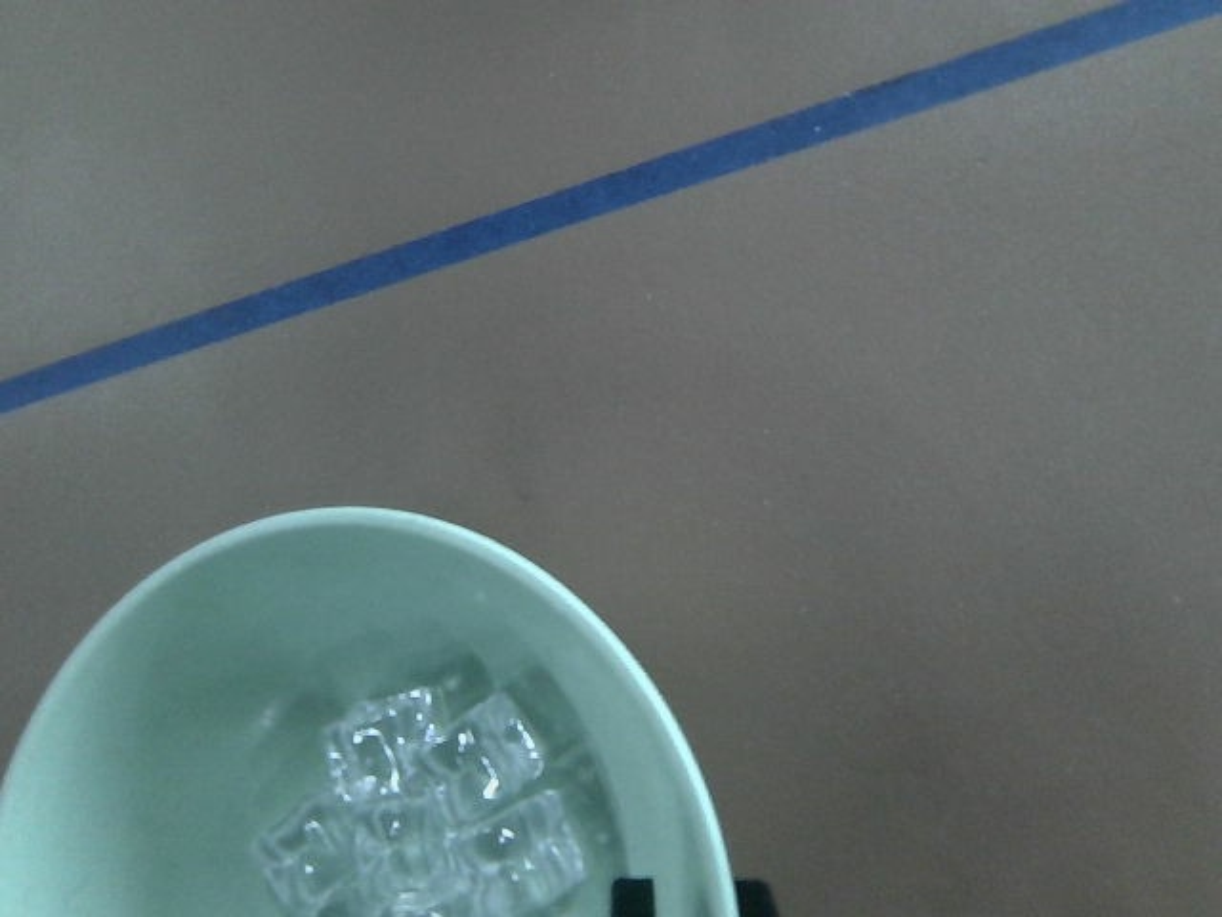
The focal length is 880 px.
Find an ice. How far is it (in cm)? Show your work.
Location: (524, 854)
Opposite edges: (476, 874), (573, 838)
Span in pixels = sqrt((573 - 476)^2 + (874 - 838)^2) = 103 px
Physical span: about 2.1 cm
Depth = focal length * physical span / span in pixels = 880 * 2.1 / 103 = 17.9 cm
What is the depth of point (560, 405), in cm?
20.3
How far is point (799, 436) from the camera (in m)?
0.19
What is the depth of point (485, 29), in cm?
22.8
